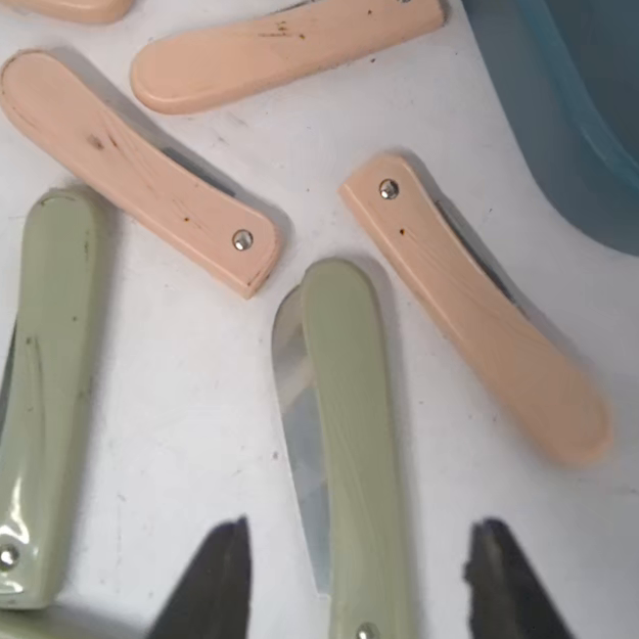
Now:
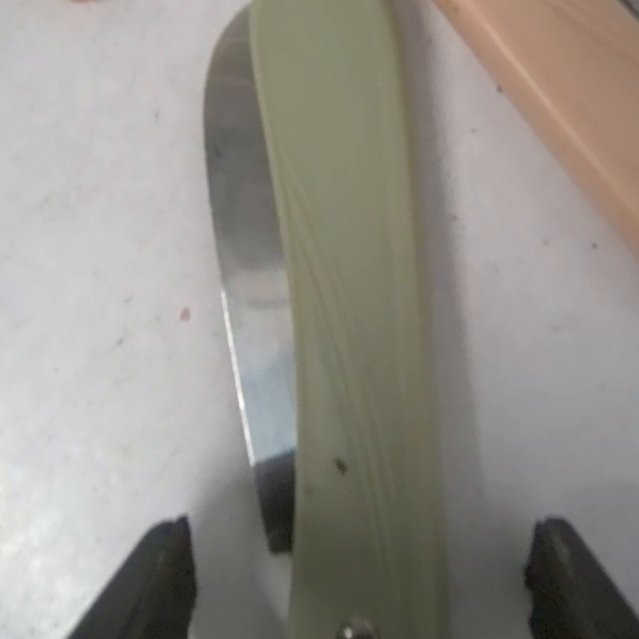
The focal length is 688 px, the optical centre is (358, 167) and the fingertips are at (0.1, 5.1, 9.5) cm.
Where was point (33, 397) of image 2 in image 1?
[187, 504]
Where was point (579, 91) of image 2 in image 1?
[483, 342]
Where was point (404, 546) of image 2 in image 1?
[389, 584]
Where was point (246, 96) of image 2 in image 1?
[307, 336]
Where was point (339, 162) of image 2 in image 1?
[356, 374]
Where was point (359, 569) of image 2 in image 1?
[366, 597]
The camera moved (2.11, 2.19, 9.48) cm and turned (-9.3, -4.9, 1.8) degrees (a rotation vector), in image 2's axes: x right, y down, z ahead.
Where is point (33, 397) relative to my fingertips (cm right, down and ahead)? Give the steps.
In image 1: (187, 504)
Lens distortion: small
With the camera's turn undone = (187, 504) rotated by (9.3, 4.9, -1.8) degrees = (265, 374)
Disparity in x = 265 - 33 = 232 px
Pixels from centre = 265 - 358 = -93 px
Depth = (focal length · move right - pixels from centre · move ahead) / disparity = (688 · 2.11 - (-93) · 9.48) / 232 = (1451.68 - (-881.64)) / 232 = 2333.32 / 232 = 10.1 cm
Right of the camera ≈ -4.7 cm
Down from the camera ≈ 3.1 cm
Offset = (right, down, depth) - fingertips = (-4.7, 3.1, 10.1) - (0.1, 5.1, 9.5) = (-4.8, -2.0, 0.6) cm
Is that point where the fingertips would close? maybe
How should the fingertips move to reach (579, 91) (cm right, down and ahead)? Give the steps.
In image 1: (483, 342)
Lens distortion: small, but non-square pixels can throw off triangulation
Depth ≈ 9.4 cm
Right of the camera = (x - centre x) · depth / focal length = (579 - 358) · 9.4 / 688 = 3.0 cm
Down from the camera = (y - centre y) · depth / focal length = (91 - 167) · 9.4 / 688 = -1.0 cm
Offset = (right, down, depth) - fingertips = (3.0, -1.0, 9.4) - (0.1, 5.1, 9.5) = (2.9, -6.1, -0.1) cm
Is that point where the fingertips would close? no
